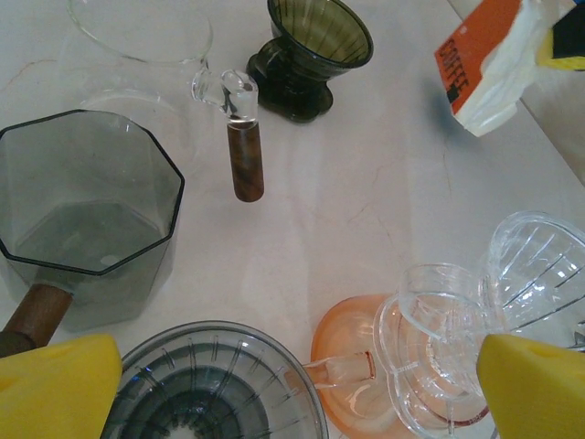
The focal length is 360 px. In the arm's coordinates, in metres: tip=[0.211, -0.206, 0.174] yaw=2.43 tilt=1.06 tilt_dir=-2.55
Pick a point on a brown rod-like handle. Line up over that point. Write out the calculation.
Brown rod-like handle: at (247, 171)
Where the gripper would land: (201, 396)
Offset right in the image ≈ 0.009 m
Offset up in the image ≈ 0.135 m
Image right, in the arm's axes = (cos(yaw), sin(yaw)) = (cos(2.43), sin(2.43)) = (-0.757, 0.653)
Image up, in the arm's axes = (-sin(yaw), cos(yaw)) = (-0.653, -0.757)
Move = offset right × image right + offset up × image up = 0.009 × (-0.757, 0.653) + 0.135 × (-0.653, -0.757) = (-0.095, -0.096) m
Goal = tip + move = (0.211, -0.206) + (-0.095, -0.096) = (0.116, -0.302) m
Distance to move = √((-0.095)² + (-0.096)²) = 0.135 m
Lined up to begin with (within 0.02 m)? 0.135 ≥ 0.02, so no
